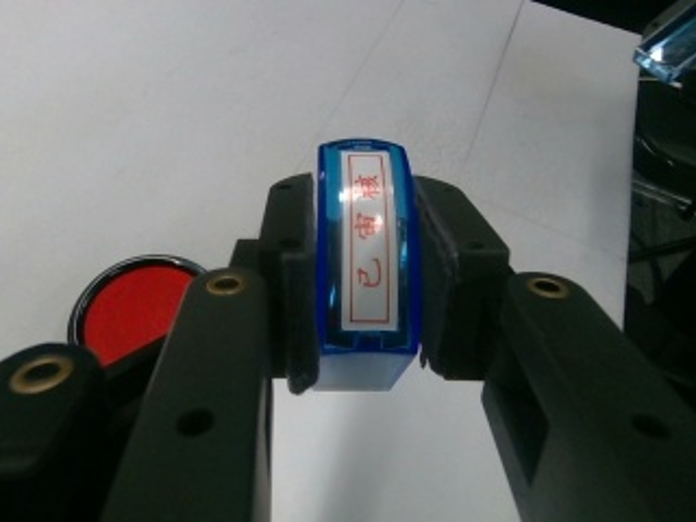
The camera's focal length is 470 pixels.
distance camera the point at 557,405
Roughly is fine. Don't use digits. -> Six centimetres
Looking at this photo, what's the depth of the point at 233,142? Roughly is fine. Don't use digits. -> Twenty-eight centimetres
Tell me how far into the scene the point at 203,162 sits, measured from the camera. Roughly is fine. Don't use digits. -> Twenty-seven centimetres
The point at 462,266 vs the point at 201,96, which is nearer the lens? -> The point at 462,266
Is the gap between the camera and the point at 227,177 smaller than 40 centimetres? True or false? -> True
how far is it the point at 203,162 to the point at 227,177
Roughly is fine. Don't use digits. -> Two centimetres
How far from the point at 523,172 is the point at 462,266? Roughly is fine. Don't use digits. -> Twenty-five centimetres
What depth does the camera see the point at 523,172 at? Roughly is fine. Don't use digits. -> Thirty-one centimetres
